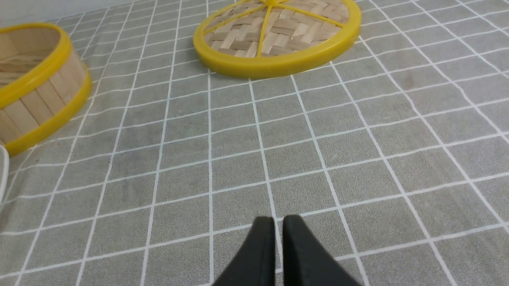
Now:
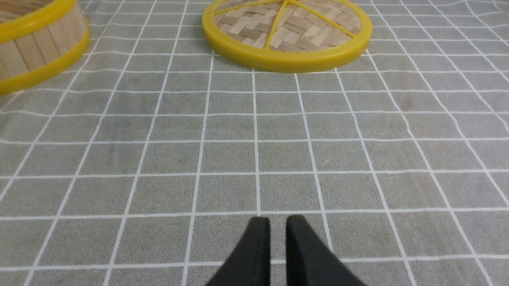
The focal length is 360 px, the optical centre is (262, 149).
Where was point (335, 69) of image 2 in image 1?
[331, 62]
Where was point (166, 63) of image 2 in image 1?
[166, 91]
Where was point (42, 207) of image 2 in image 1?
[69, 252]
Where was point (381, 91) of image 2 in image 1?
[380, 74]
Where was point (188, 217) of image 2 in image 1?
[207, 237]
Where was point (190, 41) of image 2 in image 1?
[186, 65]
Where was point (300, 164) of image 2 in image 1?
[308, 164]
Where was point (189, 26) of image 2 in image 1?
[182, 51]
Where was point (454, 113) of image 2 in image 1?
[459, 82]
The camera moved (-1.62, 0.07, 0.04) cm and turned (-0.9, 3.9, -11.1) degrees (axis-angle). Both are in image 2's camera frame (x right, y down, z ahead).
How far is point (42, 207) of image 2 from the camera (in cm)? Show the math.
Same point in image 1: (69, 252)
Lens distortion: small
Corrected for the turn = (69, 252) rotated by (0.9, -3.9, 11.1) degrees = (20, 207)
Parallax in x = 20 - 42 = -22 px
Pixels from centre = 20 - 262 = -242 px
Depth = (focal length * move right - pixels from centre * move ahead) / parallax = (360 * (-1.62) - (-242) * 0.04) / (-22) = (-583.2 - (-9.68)) / (-22) = -573.52 / (-22) = 26.1 cm
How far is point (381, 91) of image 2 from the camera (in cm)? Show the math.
Same point in image 1: (380, 74)
Lens distortion: small
Corrected for the turn = (380, 74) rotated by (0.9, -3.9, 11.1) degrees = (366, 91)
Parallax in x = 366 - 381 = -15 px
Pixels from centre = 366 - 262 = 104 px
Depth = (focal length * move right - pixels from centre * move ahead) / parallax = (360 * (-1.62) - 104 * 0.04) / (-15) = (-583.2 - 4.16) / (-15) = -587.36 / (-15) = 39.2 cm
